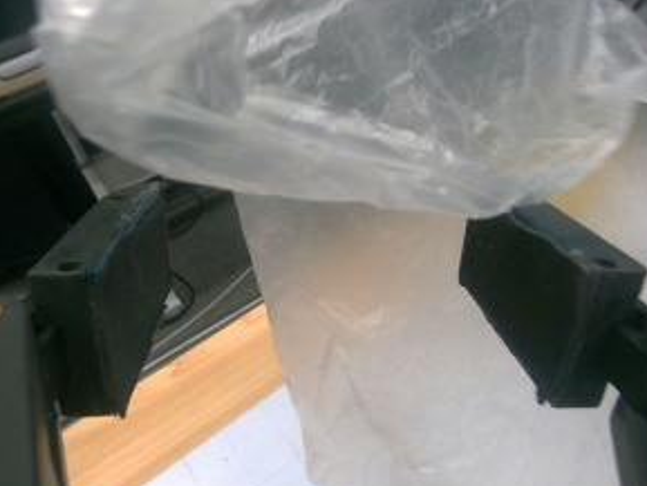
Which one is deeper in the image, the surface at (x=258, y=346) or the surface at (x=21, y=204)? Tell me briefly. The surface at (x=21, y=204) is the more distant one.
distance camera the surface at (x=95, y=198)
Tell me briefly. Maybe 146.6 centimeters.
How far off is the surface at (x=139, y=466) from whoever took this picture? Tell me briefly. 32.0 centimeters or so.
